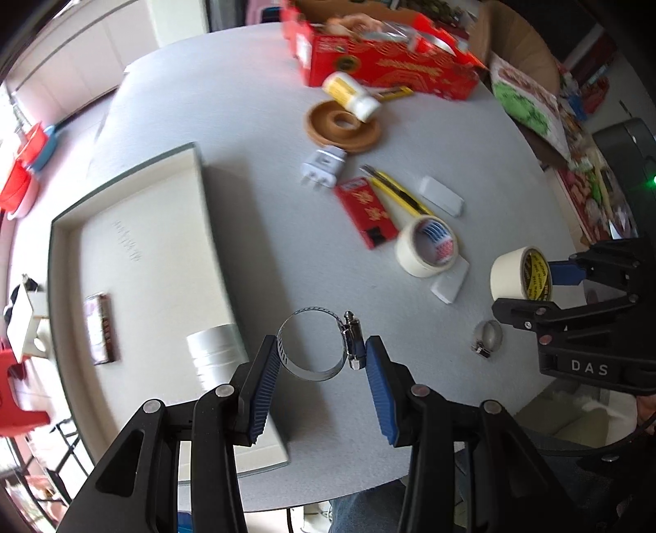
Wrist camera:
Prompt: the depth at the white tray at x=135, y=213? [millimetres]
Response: roughly 171 mm

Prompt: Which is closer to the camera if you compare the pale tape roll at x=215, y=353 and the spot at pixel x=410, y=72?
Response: the pale tape roll at x=215, y=353

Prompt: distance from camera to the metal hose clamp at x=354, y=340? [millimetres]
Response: roughly 107 mm

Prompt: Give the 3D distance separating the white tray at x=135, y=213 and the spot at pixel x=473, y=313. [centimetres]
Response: roughly 31.4 cm

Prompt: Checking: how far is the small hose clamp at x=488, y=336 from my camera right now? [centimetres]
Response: roughly 19.2 cm

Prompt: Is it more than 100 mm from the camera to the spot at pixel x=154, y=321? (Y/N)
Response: Y

